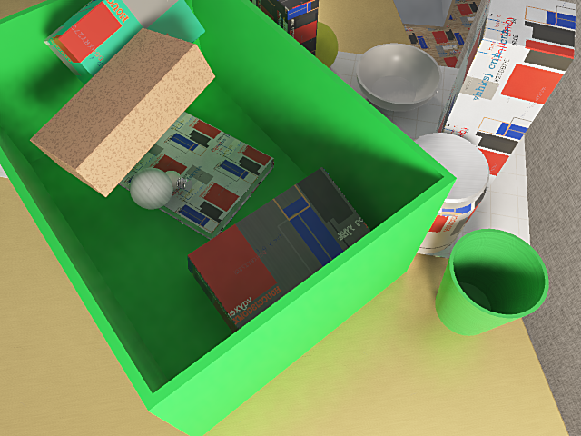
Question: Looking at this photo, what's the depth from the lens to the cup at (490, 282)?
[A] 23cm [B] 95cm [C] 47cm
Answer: C

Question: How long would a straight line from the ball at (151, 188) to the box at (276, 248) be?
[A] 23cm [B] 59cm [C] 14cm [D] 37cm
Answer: C

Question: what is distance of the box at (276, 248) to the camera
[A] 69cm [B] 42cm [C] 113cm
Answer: B

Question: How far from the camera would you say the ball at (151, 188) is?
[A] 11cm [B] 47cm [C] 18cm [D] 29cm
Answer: B

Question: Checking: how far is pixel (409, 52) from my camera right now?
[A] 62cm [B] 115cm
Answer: A

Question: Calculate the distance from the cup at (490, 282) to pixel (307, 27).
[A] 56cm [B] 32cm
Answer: B

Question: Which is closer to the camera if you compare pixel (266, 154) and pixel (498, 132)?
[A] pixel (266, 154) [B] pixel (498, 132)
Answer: B

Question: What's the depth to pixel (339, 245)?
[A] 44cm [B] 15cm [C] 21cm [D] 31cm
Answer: A

